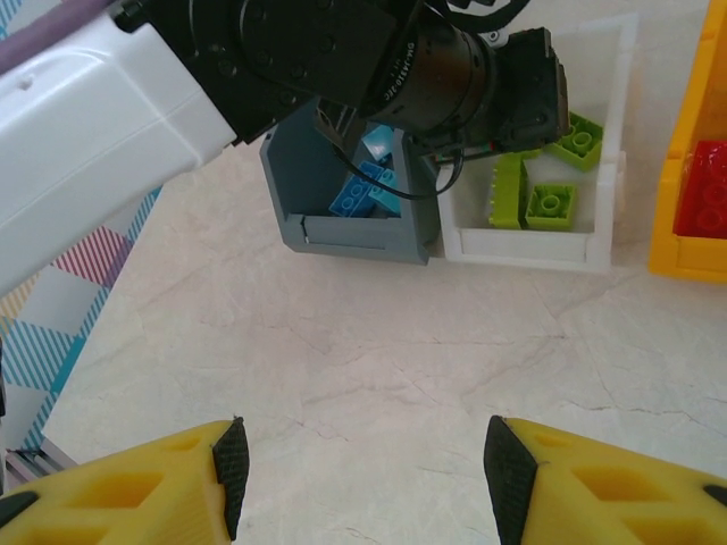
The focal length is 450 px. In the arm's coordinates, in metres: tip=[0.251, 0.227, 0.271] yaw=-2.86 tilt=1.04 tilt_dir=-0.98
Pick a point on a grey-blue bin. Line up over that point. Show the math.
Grey-blue bin: at (342, 233)
Going straight down, the gripper lands at: (551, 493)
Offset right in the image ≈ -0.127 m
Offset up in the image ≈ 0.214 m
Image right, in the arm's axes = (cos(yaw), sin(yaw)) = (cos(-2.86), sin(-2.86)) = (-0.961, -0.278)
Image up, in the arm's axes = (-sin(yaw), cos(yaw)) = (0.278, -0.961)
Move = offset right · image right + offset up · image up = -0.127 · (-0.961, -0.278) + 0.214 · (0.278, -0.961) = (0.182, -0.170) m
Goal = tip + move = (0.251, 0.227) + (0.182, -0.170) = (0.433, 0.057) m
Length of the move = √(0.182² + (-0.170)²) = 0.249 m
Lined up before moving (within 0.02 m)? 0.249 ≥ 0.02, so no
